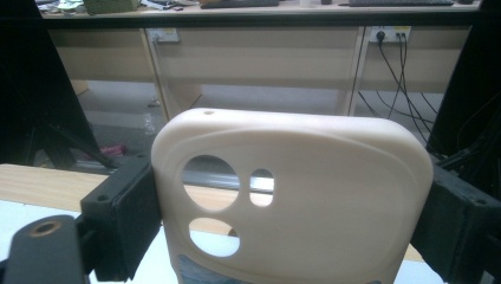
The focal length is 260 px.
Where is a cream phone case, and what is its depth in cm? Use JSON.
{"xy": [295, 195], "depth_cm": 7.7}
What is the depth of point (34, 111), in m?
1.238
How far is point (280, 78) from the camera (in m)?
1.512
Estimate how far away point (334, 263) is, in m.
0.084
